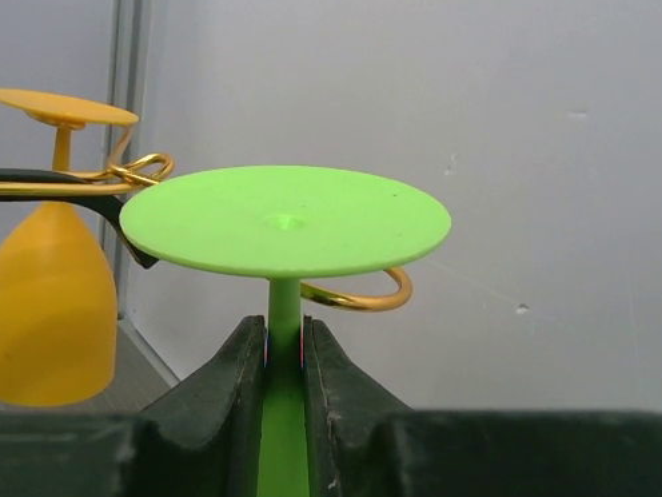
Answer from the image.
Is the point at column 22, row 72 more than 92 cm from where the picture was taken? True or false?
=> false
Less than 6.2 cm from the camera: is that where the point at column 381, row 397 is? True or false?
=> false
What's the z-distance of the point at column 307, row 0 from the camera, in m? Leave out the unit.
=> 0.383
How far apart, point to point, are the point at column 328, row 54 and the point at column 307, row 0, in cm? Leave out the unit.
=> 4.7
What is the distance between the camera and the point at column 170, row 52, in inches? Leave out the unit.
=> 20.8
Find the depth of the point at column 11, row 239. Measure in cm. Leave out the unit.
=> 27.7
